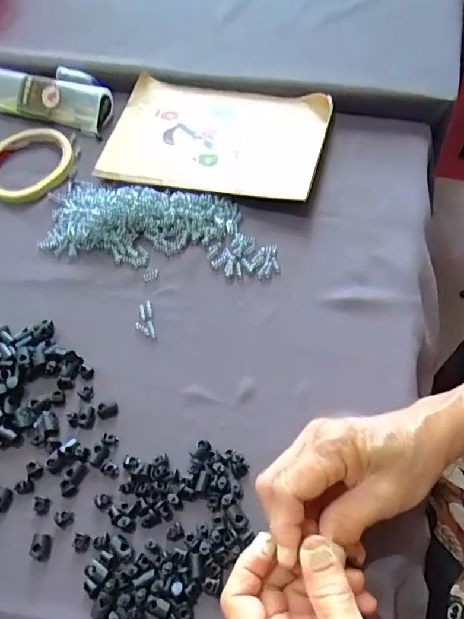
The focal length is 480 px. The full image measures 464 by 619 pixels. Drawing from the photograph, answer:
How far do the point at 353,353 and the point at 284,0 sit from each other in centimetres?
46.6

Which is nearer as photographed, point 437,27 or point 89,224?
point 89,224

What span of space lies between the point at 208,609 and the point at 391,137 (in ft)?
1.50

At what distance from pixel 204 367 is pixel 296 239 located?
0.14 metres

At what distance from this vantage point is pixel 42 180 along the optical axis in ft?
1.66

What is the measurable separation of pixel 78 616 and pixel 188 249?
0.948 ft

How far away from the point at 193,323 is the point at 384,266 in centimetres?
16.7

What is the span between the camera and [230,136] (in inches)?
19.41

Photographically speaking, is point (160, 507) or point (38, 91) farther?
point (38, 91)

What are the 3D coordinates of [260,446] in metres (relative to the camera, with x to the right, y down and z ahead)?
(0.020, 0.095, 0.320)

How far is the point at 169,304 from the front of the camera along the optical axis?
0.40 meters

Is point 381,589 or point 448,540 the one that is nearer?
point 381,589

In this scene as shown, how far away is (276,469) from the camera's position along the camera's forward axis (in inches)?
10.43

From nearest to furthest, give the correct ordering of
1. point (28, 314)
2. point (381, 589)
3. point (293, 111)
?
1. point (381, 589)
2. point (28, 314)
3. point (293, 111)

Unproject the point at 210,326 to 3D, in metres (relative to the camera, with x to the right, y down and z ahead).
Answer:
(-0.016, 0.015, 0.386)

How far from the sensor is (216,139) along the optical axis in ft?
1.63

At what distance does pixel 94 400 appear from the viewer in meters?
0.35

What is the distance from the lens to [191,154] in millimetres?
485

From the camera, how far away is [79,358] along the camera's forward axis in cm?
37.0

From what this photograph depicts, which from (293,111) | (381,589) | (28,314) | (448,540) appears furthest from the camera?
(293,111)

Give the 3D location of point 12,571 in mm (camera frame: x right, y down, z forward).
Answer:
(-139, 166, 290)

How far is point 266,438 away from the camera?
32.4cm

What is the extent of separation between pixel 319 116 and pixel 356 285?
20.1 cm
